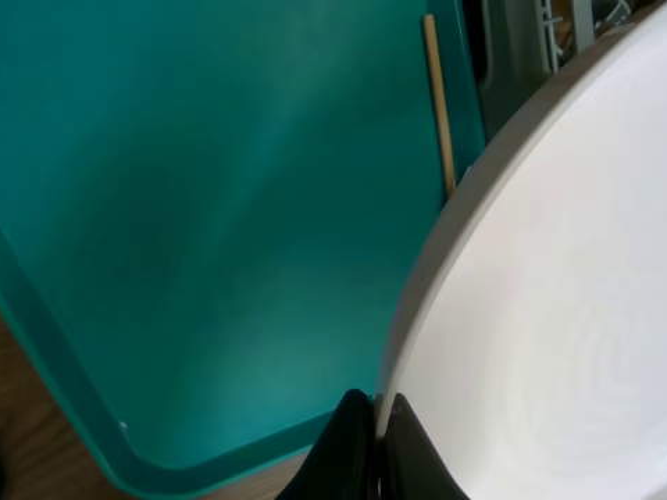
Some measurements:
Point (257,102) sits 26.9 cm from the camera.
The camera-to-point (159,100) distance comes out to 26.0 cm.
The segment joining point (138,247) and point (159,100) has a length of 8.7 cm.
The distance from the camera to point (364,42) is 27.0 cm.
